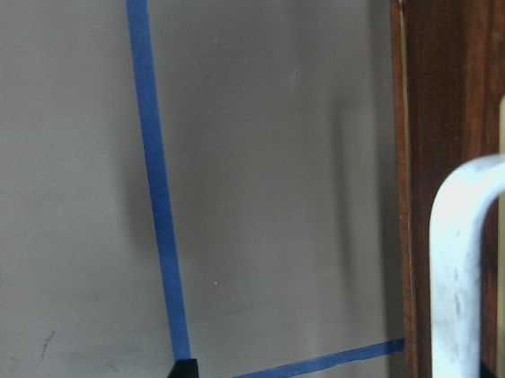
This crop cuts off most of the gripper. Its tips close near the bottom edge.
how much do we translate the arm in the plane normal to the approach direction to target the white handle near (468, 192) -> Right: 4.1 cm and up: 6.8 cm.
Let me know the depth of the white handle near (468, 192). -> Around 12.5 cm.
